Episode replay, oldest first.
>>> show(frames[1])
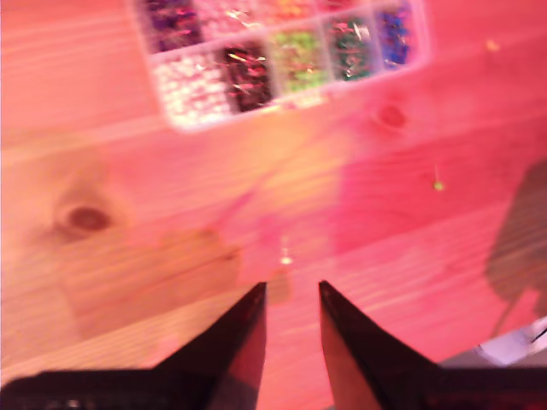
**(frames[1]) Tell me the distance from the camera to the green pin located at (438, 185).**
Roughly 21.6 cm.

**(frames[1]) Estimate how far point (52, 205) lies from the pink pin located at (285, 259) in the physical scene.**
That's roughly 11.2 cm.

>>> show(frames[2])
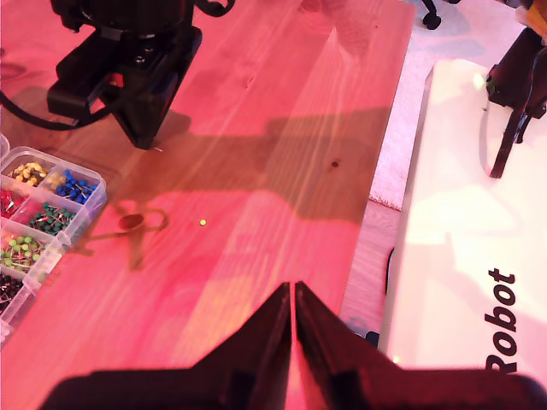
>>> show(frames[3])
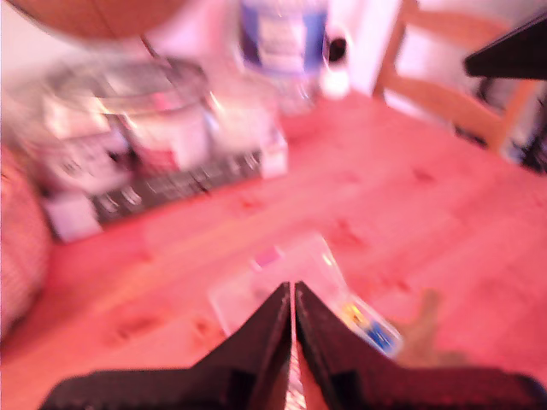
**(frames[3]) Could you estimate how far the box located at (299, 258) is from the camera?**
The depth is 37.2 cm.

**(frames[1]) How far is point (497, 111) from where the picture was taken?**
It's about 21.9 cm away.

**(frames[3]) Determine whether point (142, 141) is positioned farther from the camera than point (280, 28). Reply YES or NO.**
NO.

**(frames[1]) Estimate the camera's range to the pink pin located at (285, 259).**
The depth is 20.2 cm.

